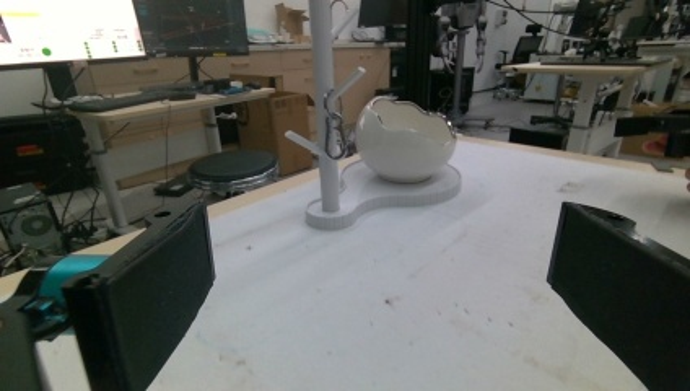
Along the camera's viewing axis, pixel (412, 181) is 465 mm out.
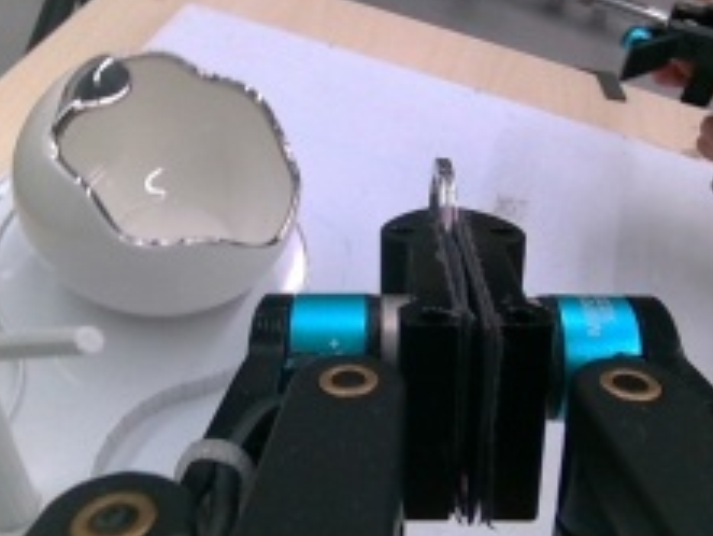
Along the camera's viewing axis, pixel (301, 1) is 656 mm out.
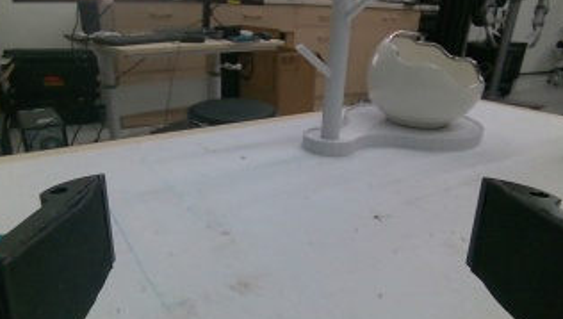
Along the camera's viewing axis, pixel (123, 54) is 1328 mm out.
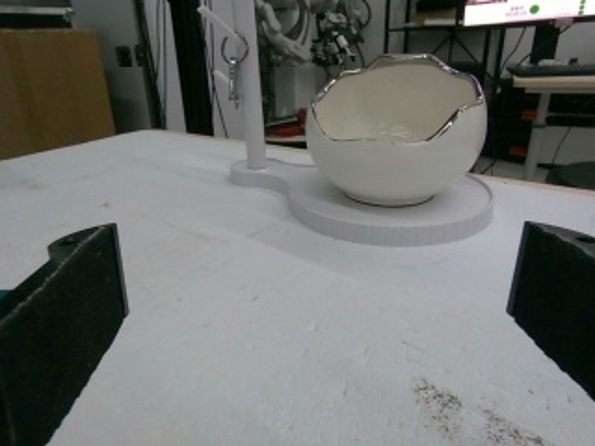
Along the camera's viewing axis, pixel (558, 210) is 332 mm out.
